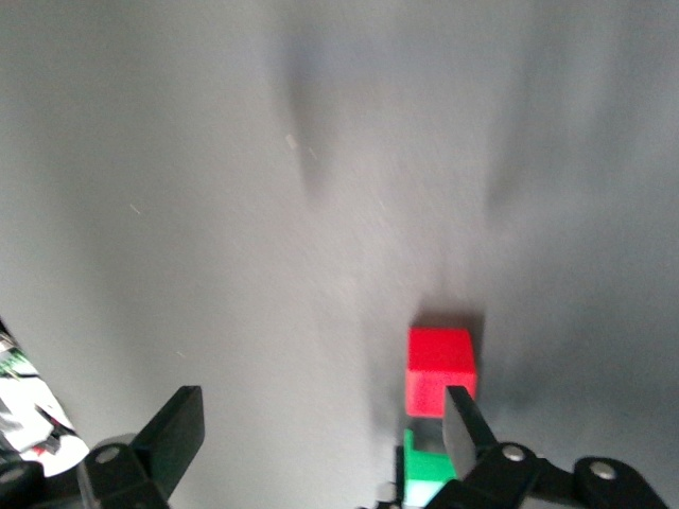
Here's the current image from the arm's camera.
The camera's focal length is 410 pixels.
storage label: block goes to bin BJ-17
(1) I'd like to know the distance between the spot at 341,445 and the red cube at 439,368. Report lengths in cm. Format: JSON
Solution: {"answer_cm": 13.6}
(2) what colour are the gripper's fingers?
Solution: black
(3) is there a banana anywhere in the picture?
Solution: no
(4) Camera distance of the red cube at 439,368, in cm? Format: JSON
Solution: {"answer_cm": 20.7}
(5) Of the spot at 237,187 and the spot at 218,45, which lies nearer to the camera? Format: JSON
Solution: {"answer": "spot at 218,45"}
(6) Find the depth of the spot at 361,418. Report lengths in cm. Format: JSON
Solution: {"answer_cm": 28.4}
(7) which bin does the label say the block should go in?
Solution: bj-17
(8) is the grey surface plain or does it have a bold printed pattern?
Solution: plain, with a few faint specks
